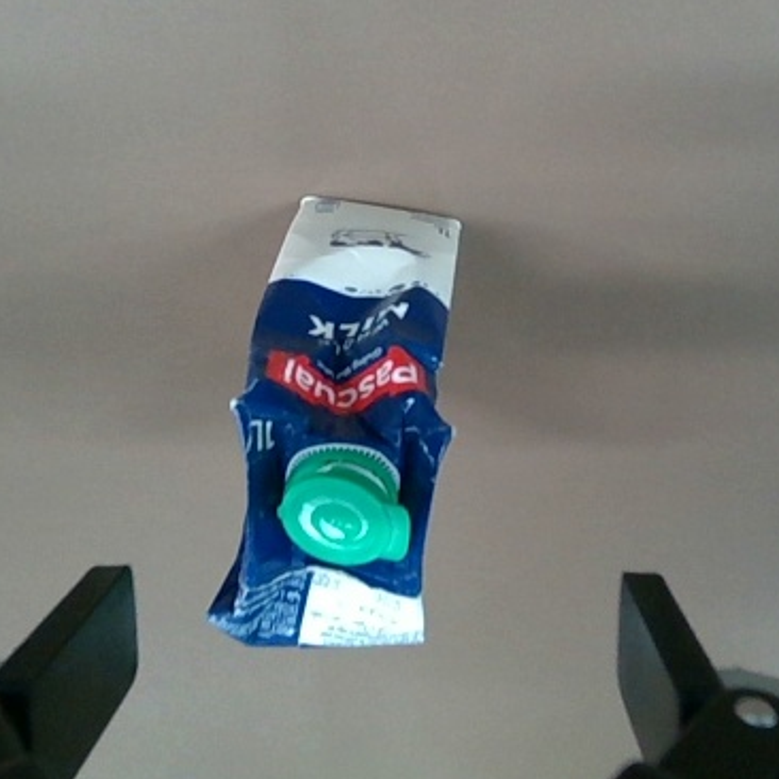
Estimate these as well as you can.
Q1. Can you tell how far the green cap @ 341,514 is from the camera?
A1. 211 mm

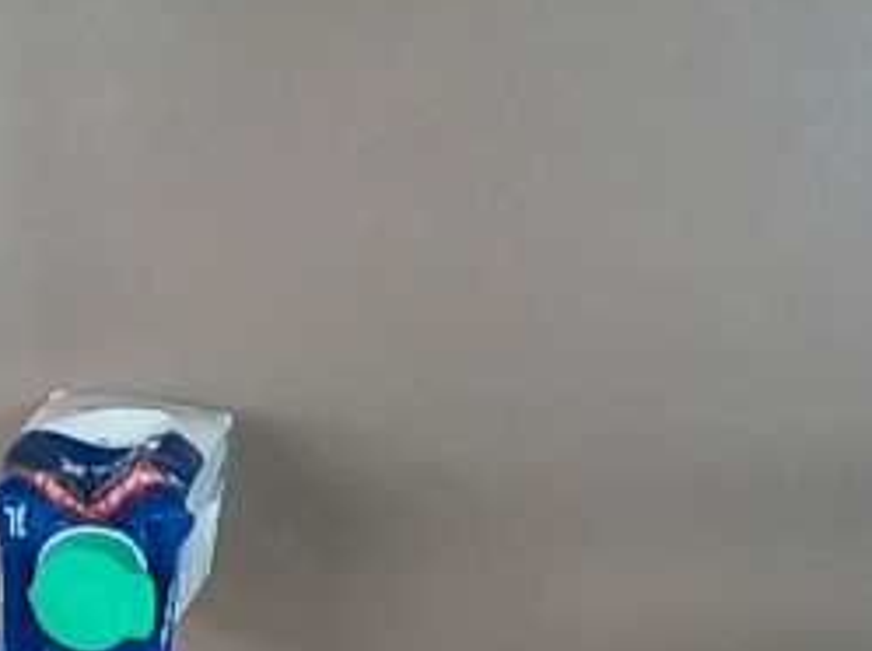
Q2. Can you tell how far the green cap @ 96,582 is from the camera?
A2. 370 mm

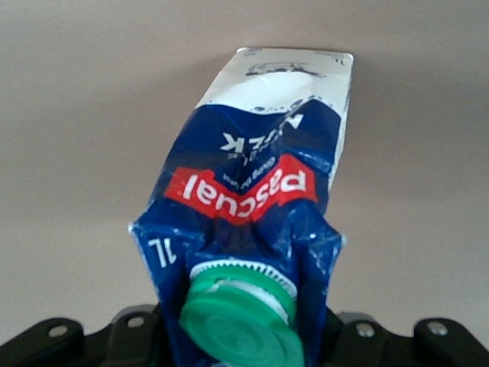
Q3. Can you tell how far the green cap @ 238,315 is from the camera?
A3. 106 mm

